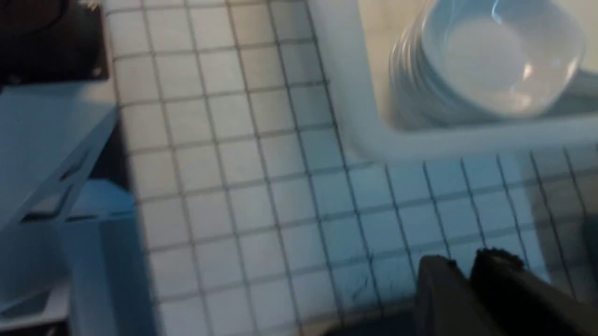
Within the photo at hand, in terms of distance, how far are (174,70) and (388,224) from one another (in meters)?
0.25

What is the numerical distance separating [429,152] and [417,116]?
0.378ft

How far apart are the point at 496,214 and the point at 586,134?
0.14m

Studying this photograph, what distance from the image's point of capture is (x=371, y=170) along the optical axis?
40.9cm

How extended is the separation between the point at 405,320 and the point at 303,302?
0.09 m

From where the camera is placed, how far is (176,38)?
0.39 meters

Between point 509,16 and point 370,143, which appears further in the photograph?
point 509,16

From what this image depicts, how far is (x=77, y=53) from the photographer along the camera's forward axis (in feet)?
1.14

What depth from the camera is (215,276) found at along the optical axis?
376mm

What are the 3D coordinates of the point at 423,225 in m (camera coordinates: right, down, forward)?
(0.112, 0.048, 0.412)

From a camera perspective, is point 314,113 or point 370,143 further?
point 314,113

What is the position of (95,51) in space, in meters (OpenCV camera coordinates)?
(-0.184, -0.108, 0.368)

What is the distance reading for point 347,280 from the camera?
0.39 metres

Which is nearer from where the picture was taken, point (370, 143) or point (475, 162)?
point (370, 143)

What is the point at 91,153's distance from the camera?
389mm

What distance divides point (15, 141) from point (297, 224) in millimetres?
252

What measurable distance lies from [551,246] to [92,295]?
1.684 ft

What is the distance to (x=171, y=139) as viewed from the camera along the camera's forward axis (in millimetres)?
381

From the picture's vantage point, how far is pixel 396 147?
280 mm

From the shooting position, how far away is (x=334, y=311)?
0.39 metres

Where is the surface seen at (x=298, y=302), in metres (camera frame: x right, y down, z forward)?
(-0.008, 0.115, 0.385)
